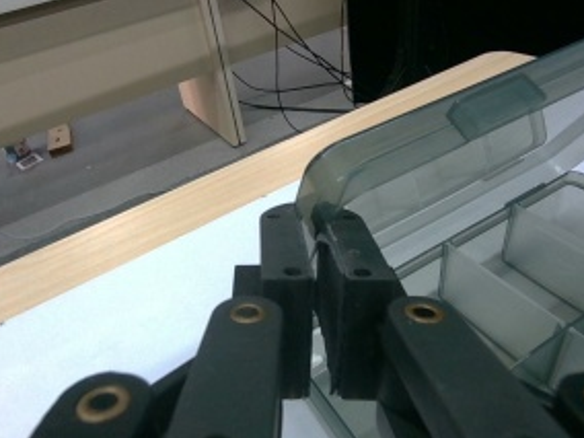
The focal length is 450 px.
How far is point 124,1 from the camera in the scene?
1336 millimetres

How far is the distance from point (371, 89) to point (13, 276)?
137.5 cm

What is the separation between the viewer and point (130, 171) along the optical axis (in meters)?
1.783

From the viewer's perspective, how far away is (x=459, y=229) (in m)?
0.235

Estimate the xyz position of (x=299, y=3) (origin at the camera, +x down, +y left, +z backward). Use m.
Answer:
(-0.793, -0.025, -1.619)

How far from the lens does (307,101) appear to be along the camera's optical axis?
2.032 metres

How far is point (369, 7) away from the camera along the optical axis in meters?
1.354

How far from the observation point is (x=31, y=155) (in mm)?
2006

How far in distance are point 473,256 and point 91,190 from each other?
1708 millimetres

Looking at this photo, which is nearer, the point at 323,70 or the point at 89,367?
the point at 89,367

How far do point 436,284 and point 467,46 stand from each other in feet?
4.009

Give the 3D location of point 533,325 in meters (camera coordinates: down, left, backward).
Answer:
(0.046, -0.104, -0.198)

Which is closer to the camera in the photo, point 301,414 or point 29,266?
point 301,414

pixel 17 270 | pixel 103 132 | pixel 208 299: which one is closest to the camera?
pixel 208 299

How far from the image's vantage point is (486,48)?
1.219 metres

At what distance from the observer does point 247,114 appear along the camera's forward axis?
201.9cm

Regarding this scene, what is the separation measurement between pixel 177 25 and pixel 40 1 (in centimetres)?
45.3

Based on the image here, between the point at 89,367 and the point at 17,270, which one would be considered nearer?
the point at 89,367

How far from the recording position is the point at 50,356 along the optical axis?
252mm

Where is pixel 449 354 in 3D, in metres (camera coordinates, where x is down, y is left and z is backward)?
(0.019, -0.022, -0.063)

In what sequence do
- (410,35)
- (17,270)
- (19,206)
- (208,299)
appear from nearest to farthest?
(208,299)
(17,270)
(410,35)
(19,206)

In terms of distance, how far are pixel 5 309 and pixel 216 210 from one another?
0.177m

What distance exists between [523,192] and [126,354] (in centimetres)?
23.7
